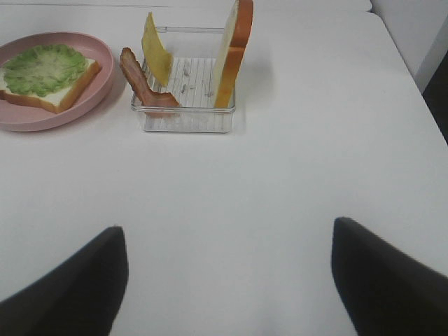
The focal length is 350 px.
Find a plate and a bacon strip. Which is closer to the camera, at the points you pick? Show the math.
Plate: pixel (16, 117), depth ≈ 48.7 cm
Bacon strip: pixel (133, 71), depth ≈ 43.9 cm
Depths: 43.9 < 48.7
Closer: bacon strip
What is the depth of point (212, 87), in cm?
53.6
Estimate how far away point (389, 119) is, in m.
0.492
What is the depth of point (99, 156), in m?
0.449
